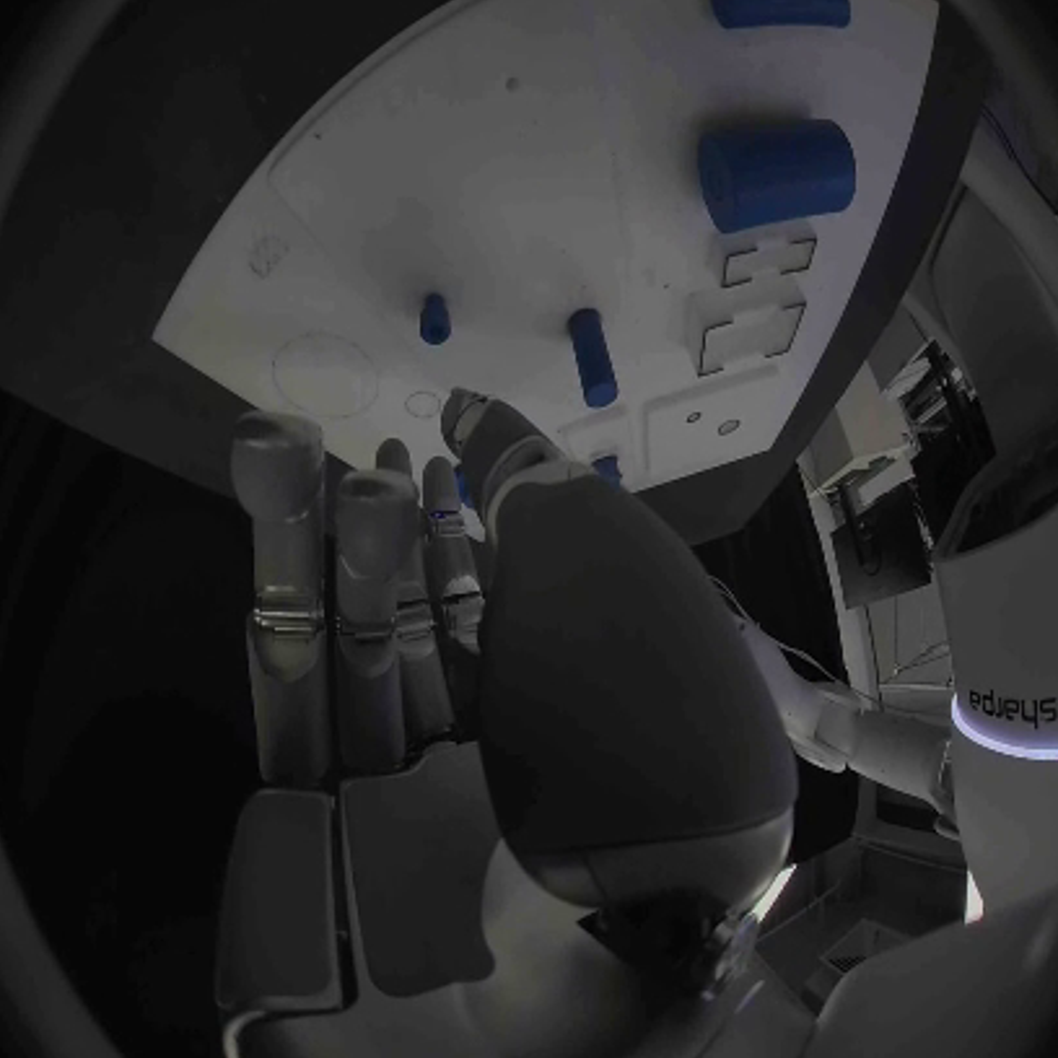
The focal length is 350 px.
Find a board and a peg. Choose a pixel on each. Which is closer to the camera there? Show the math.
Board: pixel (504, 146), depth ≈ 8.6 cm
Peg: pixel (589, 353), depth ≈ 14.5 cm
Comparison: 8.6 < 14.5
Closer to the camera: board
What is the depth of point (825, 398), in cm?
26.5
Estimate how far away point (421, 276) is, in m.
0.12
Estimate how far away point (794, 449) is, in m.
0.36
